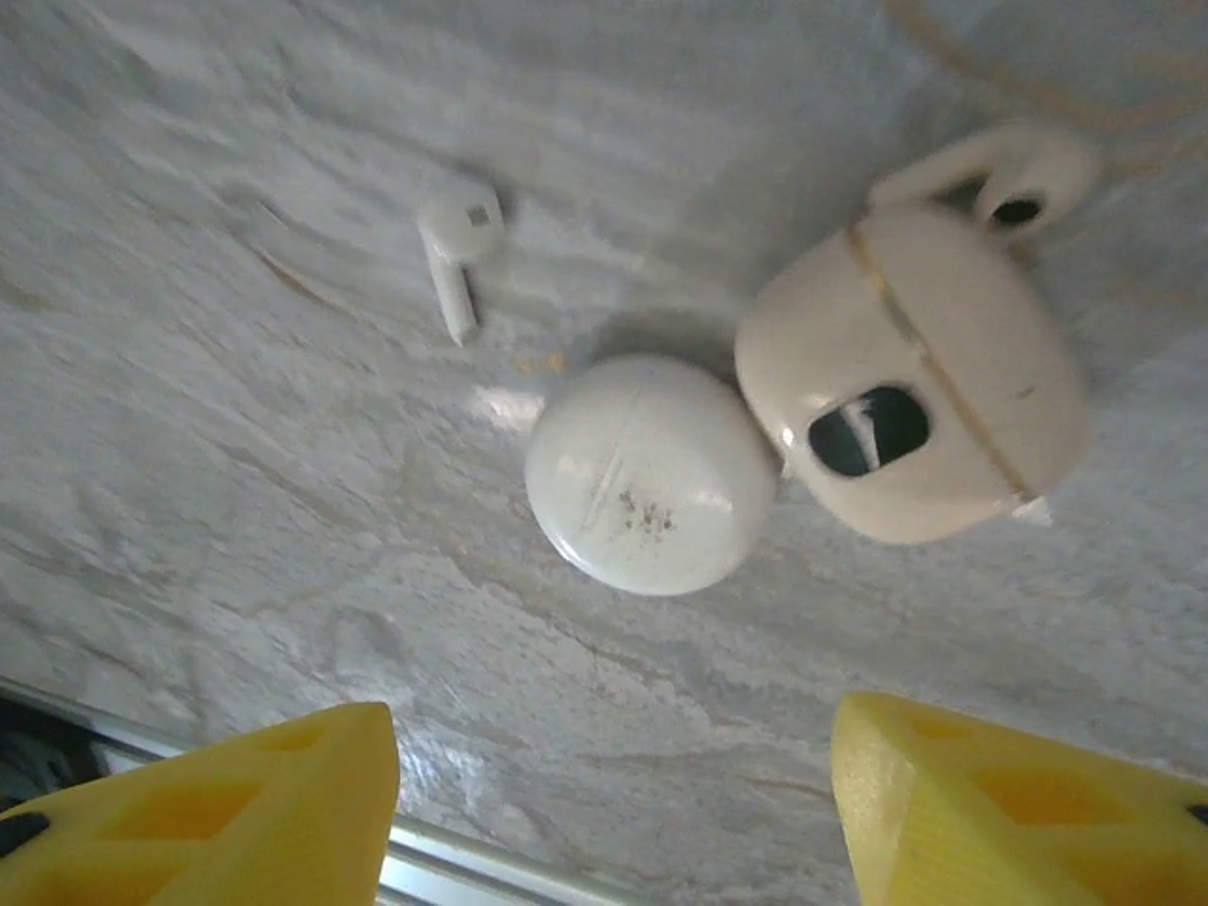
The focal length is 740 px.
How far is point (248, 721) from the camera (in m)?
0.25
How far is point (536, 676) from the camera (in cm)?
19.8
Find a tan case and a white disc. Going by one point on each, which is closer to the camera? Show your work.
Tan case: pixel (916, 380), depth ≈ 11.0 cm
White disc: pixel (652, 474), depth ≈ 13.6 cm
Compare the depths: 11.0 < 13.6
Closer: tan case
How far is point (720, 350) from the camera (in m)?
0.14
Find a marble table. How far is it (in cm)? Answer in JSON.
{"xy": [225, 493], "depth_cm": 20.6}
